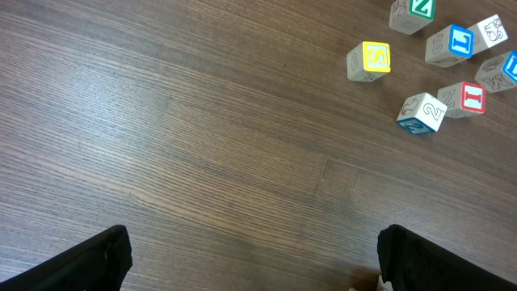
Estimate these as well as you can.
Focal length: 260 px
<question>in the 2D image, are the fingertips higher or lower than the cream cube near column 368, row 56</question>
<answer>Lower</answer>
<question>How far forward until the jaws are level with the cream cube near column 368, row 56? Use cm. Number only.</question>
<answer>19.5</answer>
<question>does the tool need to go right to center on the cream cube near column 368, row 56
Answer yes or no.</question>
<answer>Yes</answer>
